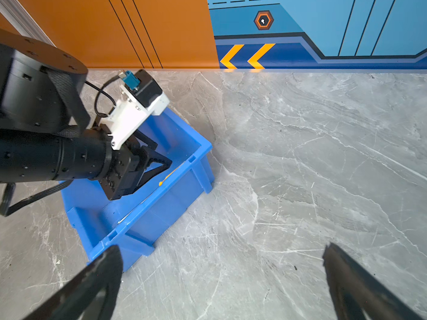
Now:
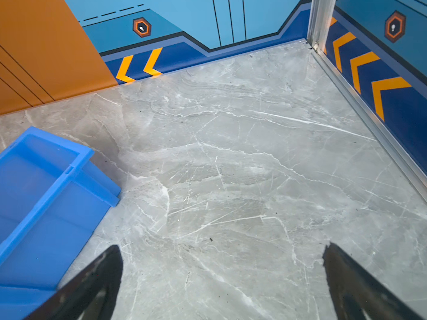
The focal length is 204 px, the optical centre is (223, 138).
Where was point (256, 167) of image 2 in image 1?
[358, 212]
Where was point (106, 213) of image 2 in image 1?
[199, 196]
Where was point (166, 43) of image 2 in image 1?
[280, 40]
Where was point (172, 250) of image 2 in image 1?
[255, 260]
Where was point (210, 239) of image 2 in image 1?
[294, 267]
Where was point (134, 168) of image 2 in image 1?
[228, 162]
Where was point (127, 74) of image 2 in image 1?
[231, 60]
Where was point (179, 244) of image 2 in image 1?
[262, 258]
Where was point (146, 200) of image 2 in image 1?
[235, 198]
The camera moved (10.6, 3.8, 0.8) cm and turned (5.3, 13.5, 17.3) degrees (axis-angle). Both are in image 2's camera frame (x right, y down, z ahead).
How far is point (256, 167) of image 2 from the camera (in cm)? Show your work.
In image 1: (358, 212)
Lens distortion: small, but non-square pixels can throw off triangulation
Depth by eye ≈ 35.1 cm
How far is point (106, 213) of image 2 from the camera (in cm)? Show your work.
In image 1: (199, 196)
Lens distortion: small, but non-square pixels can throw off triangulation
Depth by eye ≈ 34.8 cm
